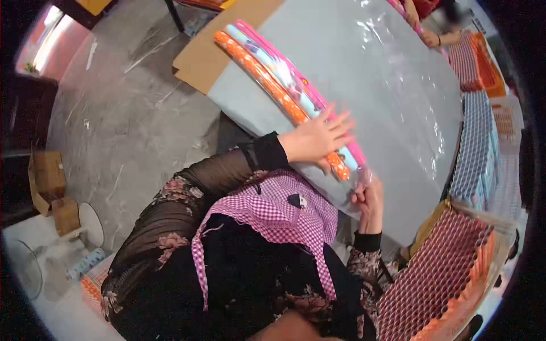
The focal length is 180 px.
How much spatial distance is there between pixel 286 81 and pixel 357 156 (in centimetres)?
22.9

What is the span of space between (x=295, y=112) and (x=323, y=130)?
0.068 m

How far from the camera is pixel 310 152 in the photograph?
0.336 metres

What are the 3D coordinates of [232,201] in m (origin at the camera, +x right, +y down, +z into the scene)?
(-0.049, 0.049, 0.257)

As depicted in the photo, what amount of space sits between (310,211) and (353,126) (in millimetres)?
221

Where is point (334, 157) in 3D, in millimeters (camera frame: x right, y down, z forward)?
(154, -27, 370)

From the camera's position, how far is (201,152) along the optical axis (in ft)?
2.855

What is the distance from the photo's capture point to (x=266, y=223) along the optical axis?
0.249 m

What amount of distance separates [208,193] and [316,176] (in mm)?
252

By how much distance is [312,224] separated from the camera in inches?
11.37

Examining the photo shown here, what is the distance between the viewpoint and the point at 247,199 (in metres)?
0.272

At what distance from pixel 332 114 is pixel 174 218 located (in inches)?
13.99

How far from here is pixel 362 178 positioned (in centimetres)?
36.2

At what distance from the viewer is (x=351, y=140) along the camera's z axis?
36.2cm

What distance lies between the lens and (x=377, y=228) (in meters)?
0.333

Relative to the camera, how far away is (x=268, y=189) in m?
0.382

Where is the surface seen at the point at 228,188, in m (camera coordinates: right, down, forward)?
(-0.065, 0.034, 0.308)
